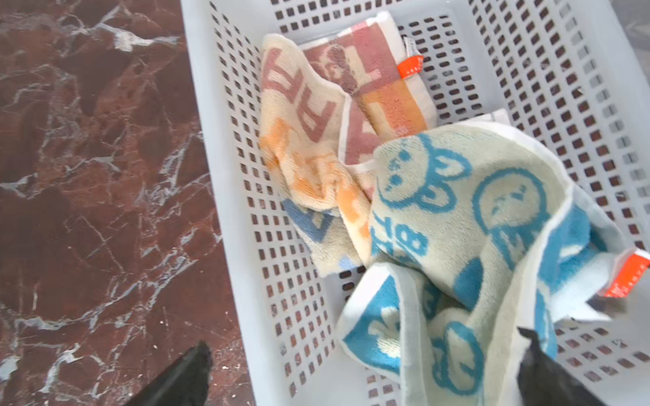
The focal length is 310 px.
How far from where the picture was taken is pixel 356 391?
21.3 centimetres

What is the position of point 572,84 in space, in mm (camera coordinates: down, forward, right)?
(-80, 200, 178)

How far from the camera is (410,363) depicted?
0.538ft

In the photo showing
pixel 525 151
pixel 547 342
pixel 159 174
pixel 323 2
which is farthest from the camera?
pixel 159 174

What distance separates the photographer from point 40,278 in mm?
312

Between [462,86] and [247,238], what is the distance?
0.234 meters

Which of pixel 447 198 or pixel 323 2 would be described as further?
pixel 323 2

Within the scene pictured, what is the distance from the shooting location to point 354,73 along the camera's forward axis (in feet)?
0.946

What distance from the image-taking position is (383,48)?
28.7 cm

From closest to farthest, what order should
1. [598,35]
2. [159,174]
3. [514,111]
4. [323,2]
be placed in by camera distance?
[598,35] → [514,111] → [323,2] → [159,174]

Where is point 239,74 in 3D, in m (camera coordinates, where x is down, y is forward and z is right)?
(-0.089, 0.233, -0.062)

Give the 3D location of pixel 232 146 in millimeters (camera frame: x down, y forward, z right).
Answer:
(-33, 196, -55)

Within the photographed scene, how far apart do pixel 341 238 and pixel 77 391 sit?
254 mm

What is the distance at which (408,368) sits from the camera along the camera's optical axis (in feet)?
0.537

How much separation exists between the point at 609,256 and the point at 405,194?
13.4 centimetres

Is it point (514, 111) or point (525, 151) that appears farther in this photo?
point (514, 111)

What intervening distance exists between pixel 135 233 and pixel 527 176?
31.8 centimetres

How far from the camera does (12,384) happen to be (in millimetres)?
302

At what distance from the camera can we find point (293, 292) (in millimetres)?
216

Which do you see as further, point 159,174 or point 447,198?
point 159,174

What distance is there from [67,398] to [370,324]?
0.263 meters

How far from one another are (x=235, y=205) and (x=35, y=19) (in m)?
0.350

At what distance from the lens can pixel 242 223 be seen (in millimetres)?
186
